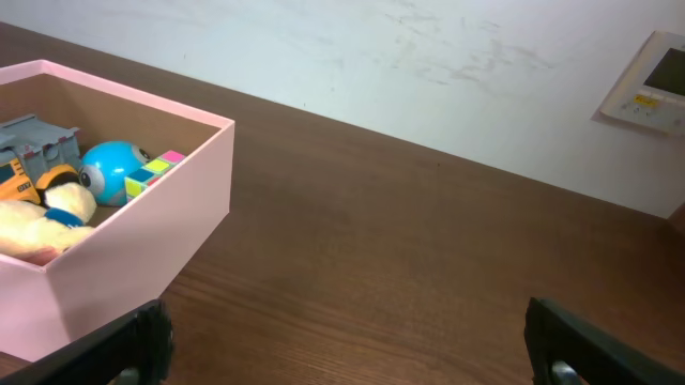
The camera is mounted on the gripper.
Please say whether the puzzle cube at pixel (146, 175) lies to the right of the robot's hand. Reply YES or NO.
NO
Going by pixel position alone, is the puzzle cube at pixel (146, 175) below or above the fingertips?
above
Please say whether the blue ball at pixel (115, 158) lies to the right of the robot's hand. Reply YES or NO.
NO
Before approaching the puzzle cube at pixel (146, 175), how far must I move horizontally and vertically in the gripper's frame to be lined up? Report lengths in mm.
left: 160 mm and down: 35 mm
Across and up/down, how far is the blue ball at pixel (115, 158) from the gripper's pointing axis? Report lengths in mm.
left: 194 mm and down: 26 mm
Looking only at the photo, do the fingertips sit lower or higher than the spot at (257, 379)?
higher
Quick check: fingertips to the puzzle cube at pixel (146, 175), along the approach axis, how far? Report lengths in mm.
190 mm
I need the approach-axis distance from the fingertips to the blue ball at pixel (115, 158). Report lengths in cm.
20.8 cm
